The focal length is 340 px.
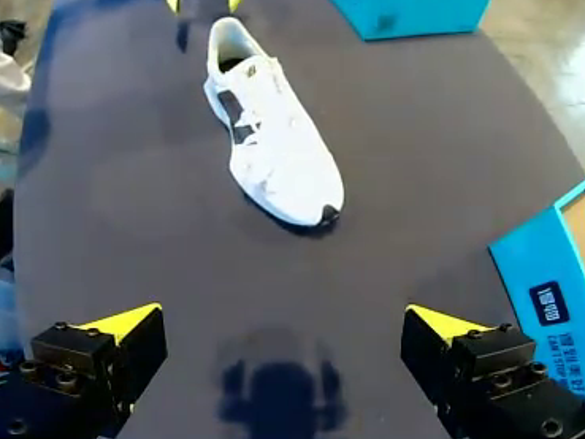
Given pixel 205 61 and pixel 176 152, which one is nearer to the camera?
pixel 176 152

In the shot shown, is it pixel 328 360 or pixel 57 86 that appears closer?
pixel 328 360

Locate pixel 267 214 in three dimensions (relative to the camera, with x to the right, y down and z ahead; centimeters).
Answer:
(-3.1, -0.6, 40.7)

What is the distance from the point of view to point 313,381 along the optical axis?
1.117 feet

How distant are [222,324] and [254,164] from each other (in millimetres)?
183

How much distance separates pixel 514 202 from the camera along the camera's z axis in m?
0.433

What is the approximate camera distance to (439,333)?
0.307 ft

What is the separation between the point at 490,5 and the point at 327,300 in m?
2.822

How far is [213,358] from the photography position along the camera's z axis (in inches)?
13.49

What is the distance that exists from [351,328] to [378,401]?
9.5 centimetres

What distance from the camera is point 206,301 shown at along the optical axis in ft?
1.199

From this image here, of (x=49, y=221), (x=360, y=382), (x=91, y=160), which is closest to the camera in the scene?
(x=360, y=382)

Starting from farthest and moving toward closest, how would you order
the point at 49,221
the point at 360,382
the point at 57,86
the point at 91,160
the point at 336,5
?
the point at 336,5 → the point at 57,86 → the point at 91,160 → the point at 49,221 → the point at 360,382

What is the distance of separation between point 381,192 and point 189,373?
32.5cm

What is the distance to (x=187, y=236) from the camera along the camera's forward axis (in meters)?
0.391

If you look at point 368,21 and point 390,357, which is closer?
point 390,357

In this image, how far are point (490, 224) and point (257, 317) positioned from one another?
341 mm

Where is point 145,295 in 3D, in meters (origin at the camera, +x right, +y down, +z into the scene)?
(-0.173, 0.093, 0.362)

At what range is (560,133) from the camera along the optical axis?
492 mm

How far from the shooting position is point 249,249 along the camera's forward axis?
391mm

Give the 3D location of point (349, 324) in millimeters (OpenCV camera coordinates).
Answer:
(65, 120, 365)

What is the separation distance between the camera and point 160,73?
48.3 centimetres

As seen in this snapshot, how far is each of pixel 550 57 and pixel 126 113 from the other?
2.804m
